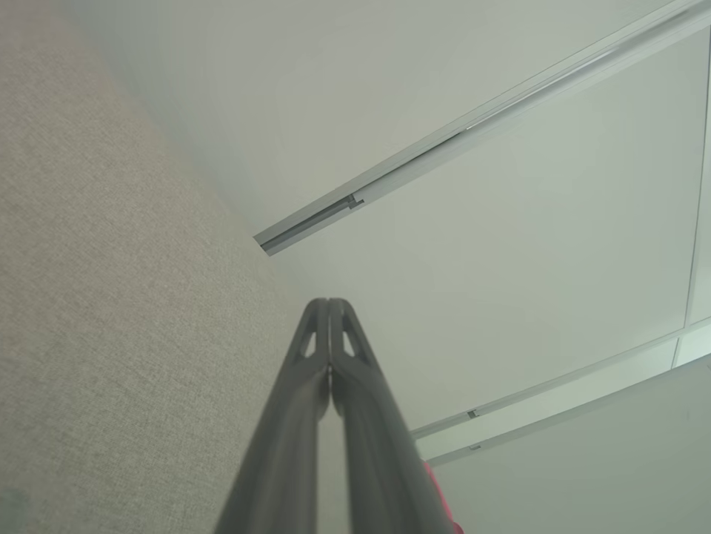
<question>Is it more than 21 inches from the camera to the point at (656, 137)? Write 1 for yes and 0 for no.</question>
<answer>1</answer>
<question>I'd like to know the distance between the point at (423, 418) and the point at (656, 137). I need it in inches. Answer in a sentence.</question>
<answer>It's about 43.6 inches.</answer>
<question>What's the distance from my viewpoint to the point at (184, 425) in inches? Answer in a sentence.</question>
<answer>It's 8.6 inches away.</answer>
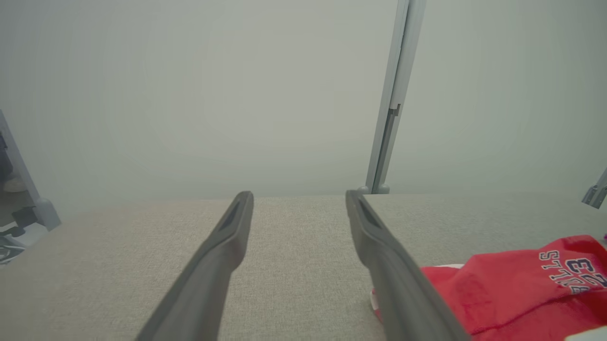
<question>Is it more than 20 inches from the camera to the point at (233, 308)? Write 1 for yes and 0 for no.</question>
<answer>0</answer>
<question>I'd like to know the distance between the point at (297, 312) and the point at (125, 31). I need it in inches. Answer in a sentence.</question>
<answer>It's about 27.2 inches.</answer>
<question>What's the distance from my viewpoint to the point at (344, 255) in inches? Answer in a sentence.</question>
<answer>It's 11.6 inches away.</answer>
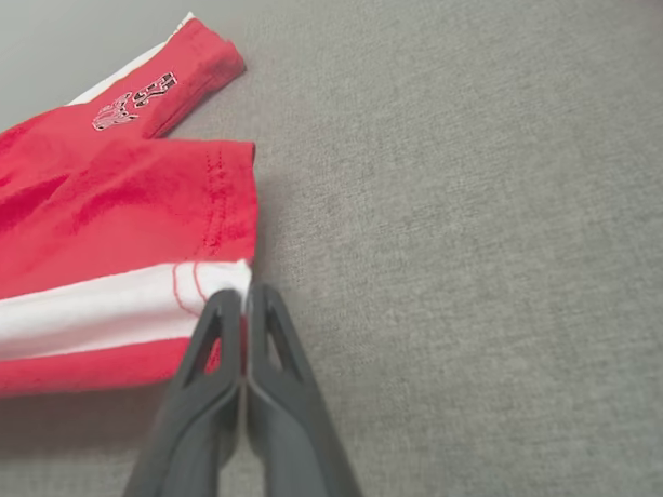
<question>Is it more than 3.5 inches from the camera to the point at (495, 272)? Write 1 for yes and 0 for no.</question>
<answer>1</answer>
<question>I'd like to know the distance between the point at (630, 336) and the point at (83, 68). I need it in inches. Answer in a sentence.</question>
<answer>It's about 31.4 inches.</answer>
<question>What's the distance from my viewpoint to the point at (87, 353) in inches? Answer in a sentence.</question>
<answer>It's 5.8 inches away.</answer>
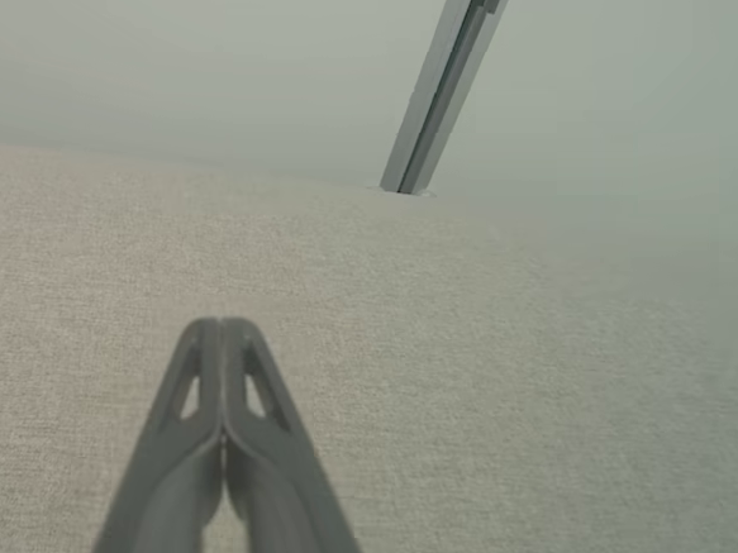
<question>Is it more than 30 inches from the camera to the point at (156, 205)? Write 1 for yes and 0 for no.</question>
<answer>0</answer>
<question>I'd like to know the distance between the point at (656, 484) and the point at (1, 546). I need it in inches. Answer in a sentence.</question>
<answer>It's about 11.1 inches.</answer>
<question>What's the distance from my viewpoint to the point at (643, 25) in inches? Answer in a sentence.</question>
<answer>It's 33.0 inches away.</answer>
